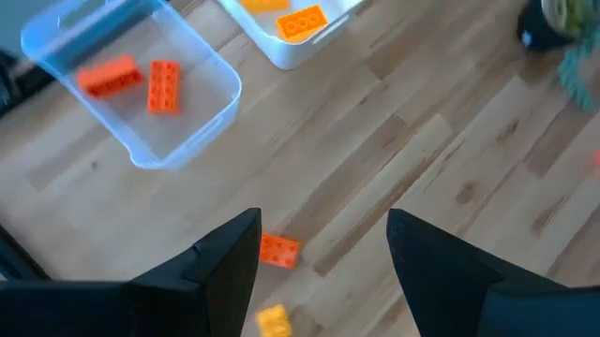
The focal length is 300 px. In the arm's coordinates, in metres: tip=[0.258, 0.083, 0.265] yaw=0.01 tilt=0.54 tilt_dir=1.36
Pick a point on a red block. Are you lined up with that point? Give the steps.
Red block: at (279, 250)
Spot straight below the gripper: (283, 225)
Error right in the image ≈ -0.005 m
Error up in the image ≈ -0.029 m
Image right, in the arm's axes = (cos(yaw), sin(yaw)) = (cos(0.01), sin(0.01)) = (1.000, 0.010)
Image up, in the arm's axes = (-sin(yaw), cos(yaw)) = (-0.010, 1.000)
Move = error right × image right + error up × image up = -0.005 × (1.000, 0.010) + (-0.029) × (-0.010, 1.000) = (-0.005, -0.029) m
Target = tip + move = (0.258, 0.083) + (-0.005, -0.029) = (0.253, 0.054) m
Distance to move = √((-0.005)² + (-0.029)²) = 0.029 m
Lined up (within 0.02 m)? 0.029 ≥ 0.02, so no
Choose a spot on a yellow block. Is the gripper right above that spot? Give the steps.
Yellow block: at (272, 321)
Spot straight below the gripper: (283, 225)
Error right in the image ≈ -0.012 m
Error up in the image ≈ -0.111 m
Image right, in the arm's axes = (cos(yaw), sin(yaw)) = (cos(0.01), sin(0.01)) = (1.000, 0.010)
Image up, in the arm's axes = (-sin(yaw), cos(yaw)) = (-0.010, 1.000)
Move = error right × image right + error up × image up = -0.012 × (1.000, 0.010) + (-0.111) × (-0.010, 1.000) = (-0.011, -0.111) m
Target = tip + move = (0.258, 0.083) + (-0.011, -0.111) = (0.247, -0.028) m
Distance to move = √((-0.011)² + (-0.111)²) = 0.112 m
Lined up (within 0.02 m)? 0.112 ≥ 0.02, so no
